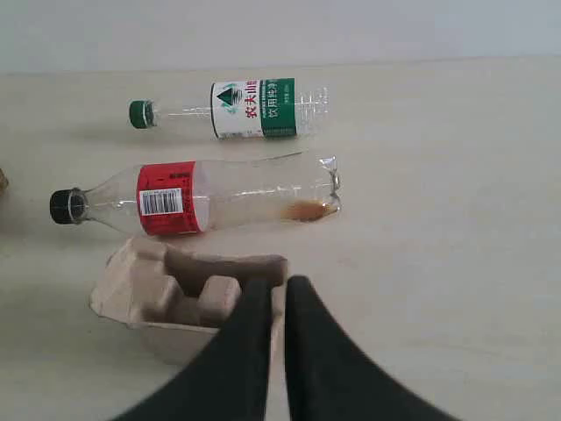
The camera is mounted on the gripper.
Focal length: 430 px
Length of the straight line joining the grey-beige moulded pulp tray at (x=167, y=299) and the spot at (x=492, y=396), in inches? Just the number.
8.2
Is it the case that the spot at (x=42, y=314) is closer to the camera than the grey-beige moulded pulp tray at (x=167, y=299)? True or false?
false
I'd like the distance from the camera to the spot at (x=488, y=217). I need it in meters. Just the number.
0.374
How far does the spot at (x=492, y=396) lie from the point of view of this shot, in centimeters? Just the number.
25.8
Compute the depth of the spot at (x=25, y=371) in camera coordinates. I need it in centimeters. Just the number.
29.6
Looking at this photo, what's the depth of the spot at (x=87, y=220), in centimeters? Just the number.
38.5
